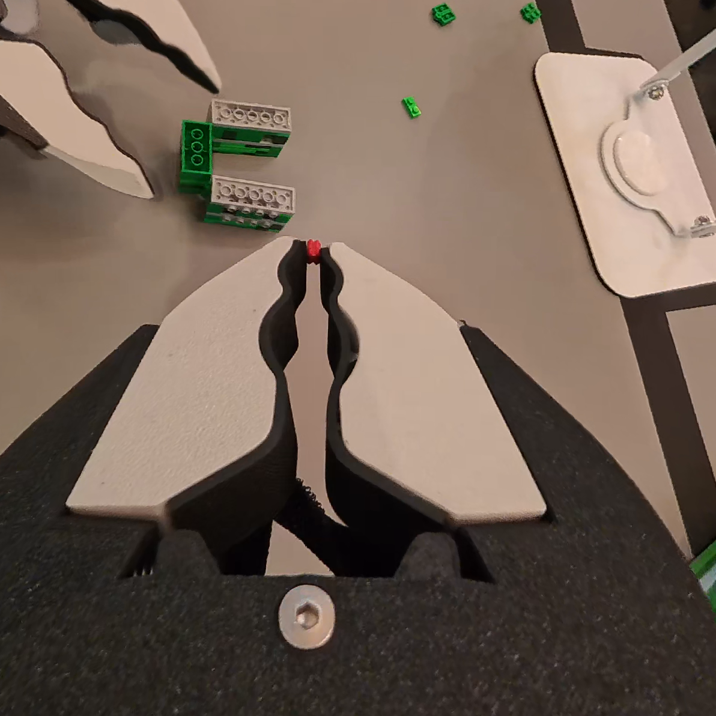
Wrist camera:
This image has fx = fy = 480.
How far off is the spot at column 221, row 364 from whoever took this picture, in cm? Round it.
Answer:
8
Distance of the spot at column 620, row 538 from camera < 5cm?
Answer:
No.
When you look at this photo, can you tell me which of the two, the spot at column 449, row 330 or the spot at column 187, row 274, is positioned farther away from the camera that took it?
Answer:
spot at column 187, row 274
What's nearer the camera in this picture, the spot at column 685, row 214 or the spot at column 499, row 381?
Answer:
spot at column 499, row 381
